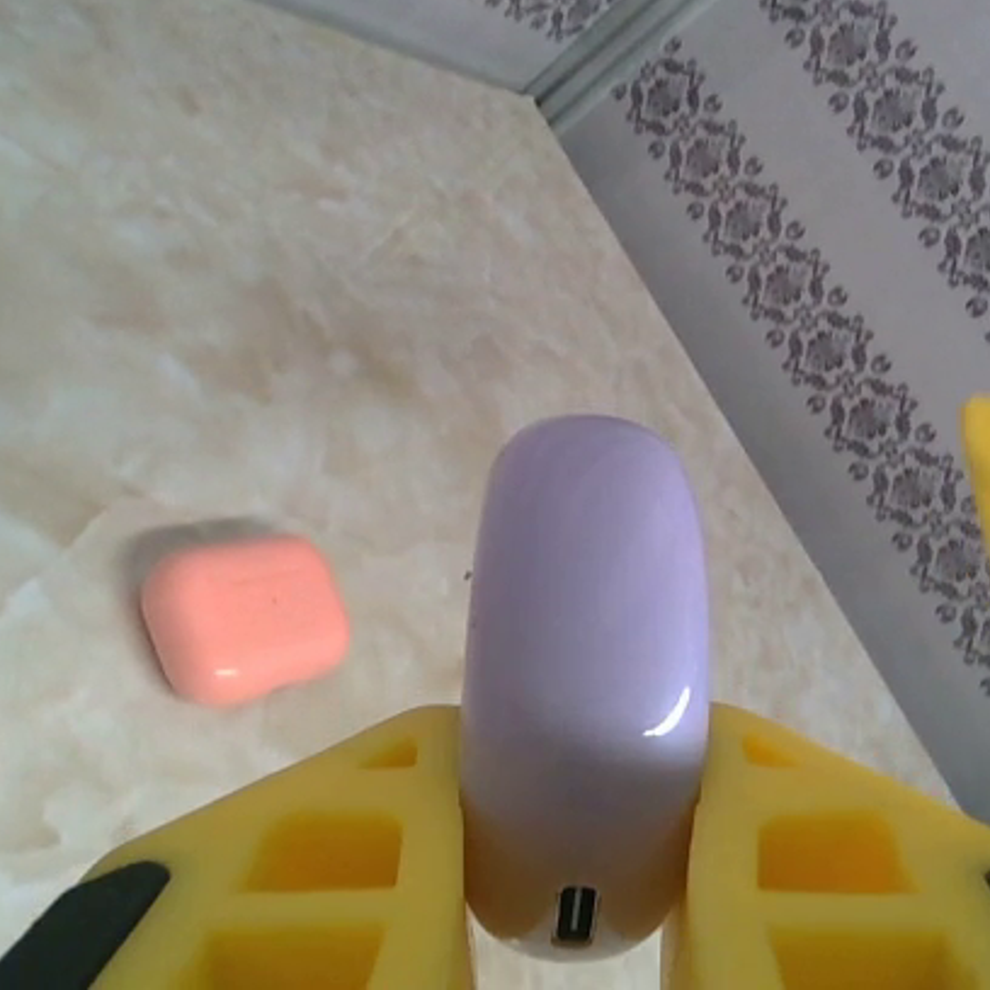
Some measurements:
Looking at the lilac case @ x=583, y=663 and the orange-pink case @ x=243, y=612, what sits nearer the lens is the lilac case.
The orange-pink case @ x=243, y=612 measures 5.5 cm across.
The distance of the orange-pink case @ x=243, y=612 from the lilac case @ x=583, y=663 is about 21.2 cm.
